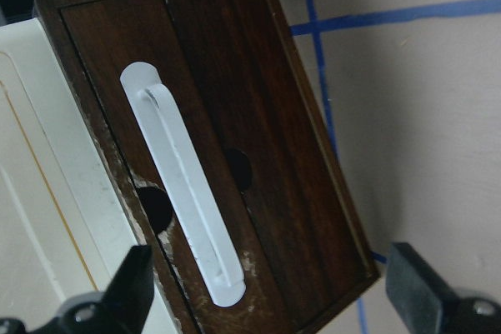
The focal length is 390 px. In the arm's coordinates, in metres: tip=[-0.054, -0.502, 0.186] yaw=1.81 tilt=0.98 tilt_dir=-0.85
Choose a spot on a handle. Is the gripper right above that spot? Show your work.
Handle: pixel (153, 105)
Spot straight below the gripper: (497, 105)
Error right in the image ≈ -0.162 m
Error up in the image ≈ -0.011 m
Image right, in the arm's axes = (cos(yaw), sin(yaw)) = (cos(1.81), sin(1.81)) = (-0.237, 0.972)
Image up, in the arm's axes = (-sin(yaw), cos(yaw)) = (-0.972, -0.237)
Move = error right × image right + error up × image up = -0.162 × (-0.237, 0.972) + (-0.011) × (-0.972, -0.237) = (0.049, -0.155) m
Target = tip + move = (-0.054, -0.502) + (0.049, -0.155) = (-0.005, -0.657) m
Length of the move = √(0.049² + (-0.155)²) = 0.163 m
Lined up (within 0.02 m)? 0.163 ≥ 0.02, so no
